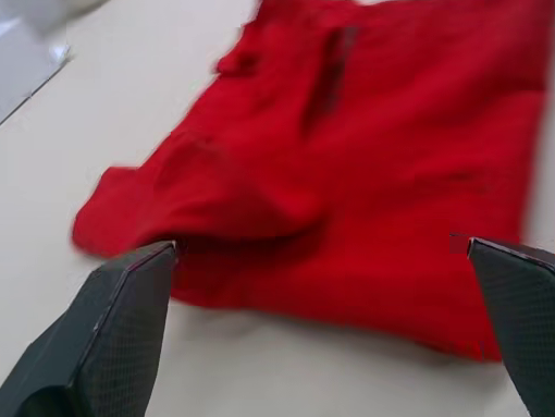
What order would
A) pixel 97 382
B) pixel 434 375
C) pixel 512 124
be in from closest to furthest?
pixel 97 382 → pixel 434 375 → pixel 512 124

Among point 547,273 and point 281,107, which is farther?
point 281,107

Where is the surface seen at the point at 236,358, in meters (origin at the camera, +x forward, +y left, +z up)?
(0.172, 0.017, -0.061)

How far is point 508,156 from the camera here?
179mm

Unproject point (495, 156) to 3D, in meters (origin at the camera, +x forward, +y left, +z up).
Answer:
(0.178, -0.091, 0.022)

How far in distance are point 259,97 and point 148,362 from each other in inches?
8.79

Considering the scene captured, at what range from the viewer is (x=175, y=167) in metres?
0.200

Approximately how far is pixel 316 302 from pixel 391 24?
196 mm

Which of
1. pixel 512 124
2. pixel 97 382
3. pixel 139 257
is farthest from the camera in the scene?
pixel 512 124

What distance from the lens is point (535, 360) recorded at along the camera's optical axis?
7.6 centimetres

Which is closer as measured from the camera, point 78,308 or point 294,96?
point 78,308

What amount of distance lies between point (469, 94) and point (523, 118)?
0.087 ft

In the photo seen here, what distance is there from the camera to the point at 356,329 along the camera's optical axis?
15.8 cm

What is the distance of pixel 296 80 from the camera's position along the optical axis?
10.06 inches

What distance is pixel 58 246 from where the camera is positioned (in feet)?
0.931

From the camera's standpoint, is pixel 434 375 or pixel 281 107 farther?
pixel 281 107

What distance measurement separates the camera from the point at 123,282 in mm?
72

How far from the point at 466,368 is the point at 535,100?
13.3 cm

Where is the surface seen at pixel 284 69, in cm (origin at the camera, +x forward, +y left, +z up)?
(28.3, -0.5, 9.1)

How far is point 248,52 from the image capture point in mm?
319

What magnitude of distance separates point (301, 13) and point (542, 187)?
0.207m

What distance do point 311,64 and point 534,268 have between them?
8.22 inches

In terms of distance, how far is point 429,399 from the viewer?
0.129 m
